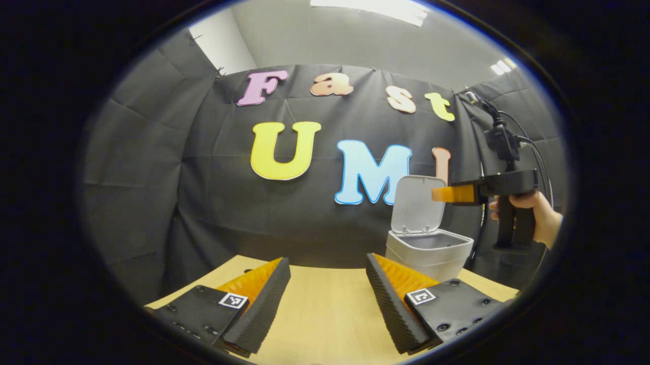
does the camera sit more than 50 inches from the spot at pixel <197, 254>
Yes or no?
no
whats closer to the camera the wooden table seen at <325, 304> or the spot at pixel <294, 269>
the wooden table seen at <325, 304>
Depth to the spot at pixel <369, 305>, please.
~15.7 inches
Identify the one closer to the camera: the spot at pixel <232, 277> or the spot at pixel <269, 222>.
the spot at pixel <232, 277>
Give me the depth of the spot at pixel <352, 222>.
~29.9 inches
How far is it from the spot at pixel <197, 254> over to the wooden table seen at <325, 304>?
~34.6 inches
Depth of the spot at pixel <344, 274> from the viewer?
~26.4 inches
